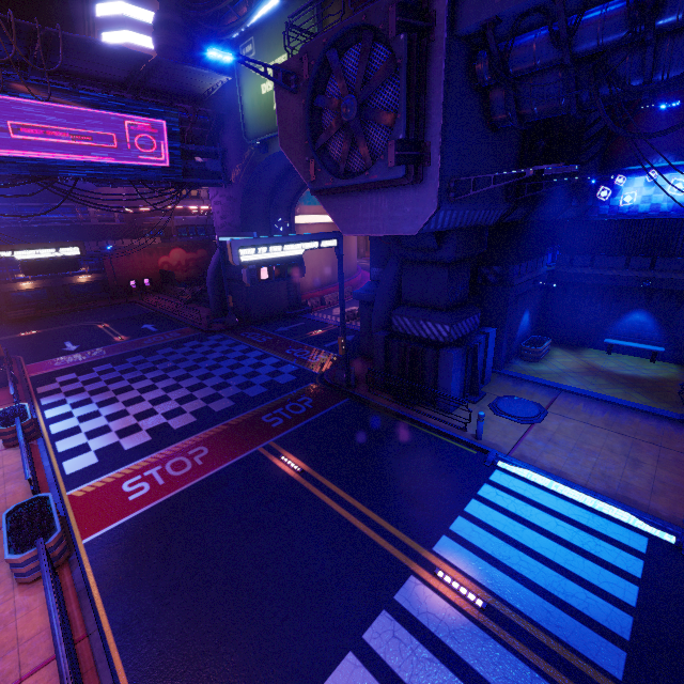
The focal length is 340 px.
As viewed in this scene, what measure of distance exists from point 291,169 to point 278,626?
25725mm

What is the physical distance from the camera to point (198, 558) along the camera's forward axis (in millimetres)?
8641

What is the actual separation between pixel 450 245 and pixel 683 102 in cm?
1966

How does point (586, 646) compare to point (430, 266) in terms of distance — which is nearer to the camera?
point (586, 646)

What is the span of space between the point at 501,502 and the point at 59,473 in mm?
14599

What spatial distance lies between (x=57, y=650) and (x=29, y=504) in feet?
17.9

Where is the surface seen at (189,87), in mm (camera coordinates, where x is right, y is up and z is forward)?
(-9185, 15372, 20625)

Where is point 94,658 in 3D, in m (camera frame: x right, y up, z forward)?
(-4.74, -6.07, 6.55)

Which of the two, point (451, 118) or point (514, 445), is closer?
point (451, 118)

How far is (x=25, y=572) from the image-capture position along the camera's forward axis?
309 inches

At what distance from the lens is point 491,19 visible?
819 centimetres

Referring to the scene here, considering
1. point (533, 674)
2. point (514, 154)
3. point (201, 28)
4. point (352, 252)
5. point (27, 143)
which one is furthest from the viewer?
point (352, 252)

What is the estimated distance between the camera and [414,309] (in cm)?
1483

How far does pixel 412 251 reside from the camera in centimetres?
1395

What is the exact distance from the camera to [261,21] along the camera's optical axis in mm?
18750

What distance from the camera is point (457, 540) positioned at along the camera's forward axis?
880 centimetres

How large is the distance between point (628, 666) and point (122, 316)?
38740mm

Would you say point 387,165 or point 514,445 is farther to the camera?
point 514,445

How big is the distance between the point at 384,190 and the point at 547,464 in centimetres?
1026

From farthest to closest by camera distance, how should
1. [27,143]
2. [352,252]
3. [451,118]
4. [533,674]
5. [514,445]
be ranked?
[352,252] → [27,143] → [514,445] → [451,118] → [533,674]

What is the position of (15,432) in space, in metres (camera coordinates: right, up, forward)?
(-12.58, -3.48, 13.18)

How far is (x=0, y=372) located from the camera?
18.4m

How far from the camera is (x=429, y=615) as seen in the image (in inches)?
283
